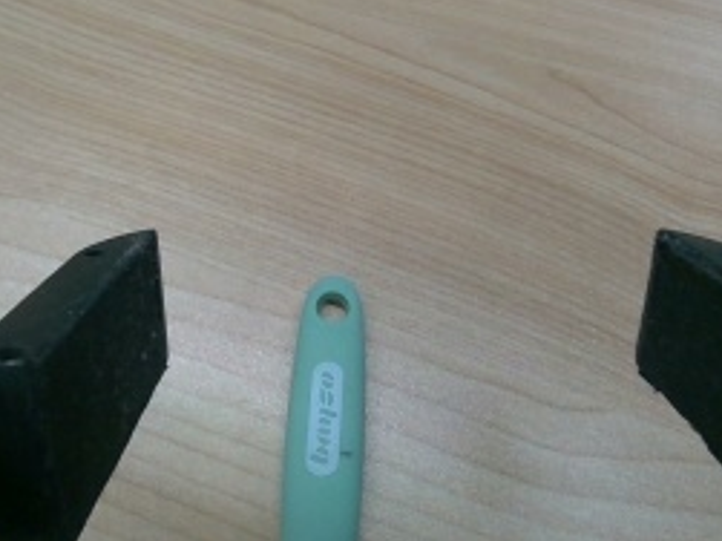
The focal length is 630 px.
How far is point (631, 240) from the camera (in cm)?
16.8
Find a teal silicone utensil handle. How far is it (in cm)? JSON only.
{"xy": [323, 447], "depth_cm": 13.4}
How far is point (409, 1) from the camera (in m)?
0.20
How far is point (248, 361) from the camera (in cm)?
15.3
